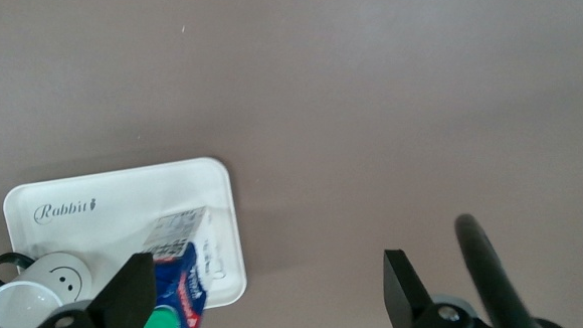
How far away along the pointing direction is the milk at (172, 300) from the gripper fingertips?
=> About 19.2cm along the axis.
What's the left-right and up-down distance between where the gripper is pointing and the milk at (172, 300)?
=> 10.5cm left and 14.0cm down, then it's aligned.
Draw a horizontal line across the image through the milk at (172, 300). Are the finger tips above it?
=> Yes.
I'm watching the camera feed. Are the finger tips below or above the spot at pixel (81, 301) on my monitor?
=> In the frame, the finger tips are above the spot at pixel (81, 301).
